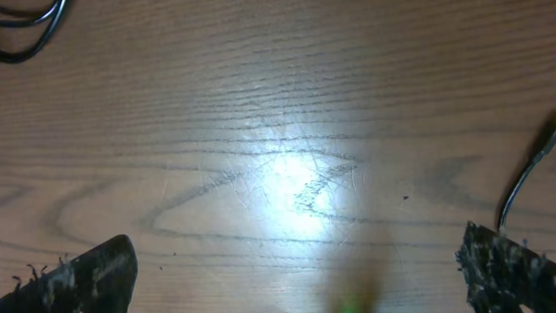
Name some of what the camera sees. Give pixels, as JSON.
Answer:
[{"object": "single cord", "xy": [541, 154]}]

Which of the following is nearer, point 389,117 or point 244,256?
point 389,117

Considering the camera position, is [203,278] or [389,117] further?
[203,278]

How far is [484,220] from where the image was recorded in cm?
22.5

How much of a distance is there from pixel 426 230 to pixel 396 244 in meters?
0.024

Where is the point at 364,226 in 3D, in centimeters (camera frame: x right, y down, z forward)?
(6.5, 5.3, 24.5)

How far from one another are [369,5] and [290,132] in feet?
0.300

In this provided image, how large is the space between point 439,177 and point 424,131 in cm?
3.6

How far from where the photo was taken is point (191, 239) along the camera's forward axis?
28.1 centimetres

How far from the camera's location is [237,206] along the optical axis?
0.843 ft

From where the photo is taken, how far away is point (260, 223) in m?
0.261

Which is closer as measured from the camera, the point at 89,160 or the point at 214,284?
the point at 89,160

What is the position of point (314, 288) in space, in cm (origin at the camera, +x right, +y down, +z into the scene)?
(3.1, 11.3, 28.1)

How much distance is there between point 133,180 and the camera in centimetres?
26.4

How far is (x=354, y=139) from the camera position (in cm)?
21.6

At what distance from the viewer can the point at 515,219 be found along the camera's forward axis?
220 mm

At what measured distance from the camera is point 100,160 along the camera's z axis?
0.856 feet
